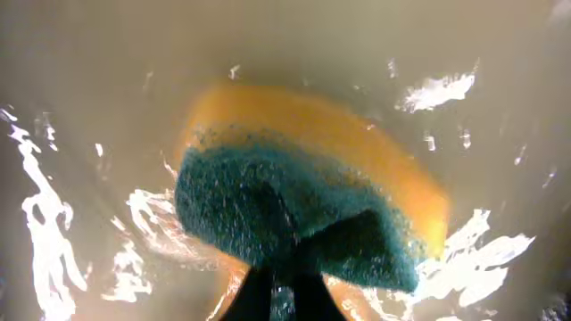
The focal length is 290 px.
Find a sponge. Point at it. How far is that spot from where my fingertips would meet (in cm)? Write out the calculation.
Where the fingertips would meet: pixel (284, 263), depth ~ 9.5 cm
Sponge: pixel (292, 173), depth ~ 8.6 cm
Ahead = object depth - fingertip depth = 8.6 - 9.5 = -0.9 cm
Right of the fingertips ~ 0.2 cm
Down from the fingertips ~ -3.0 cm
Total distance = sqrt(ahead**2 + right**2 + down**2) = sqrt((-0.9)**2 + 0.2**2 + (-3.0)**2) = 3.1 cm
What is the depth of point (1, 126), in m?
0.085
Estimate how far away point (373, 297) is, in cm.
10.7
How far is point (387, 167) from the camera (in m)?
0.089
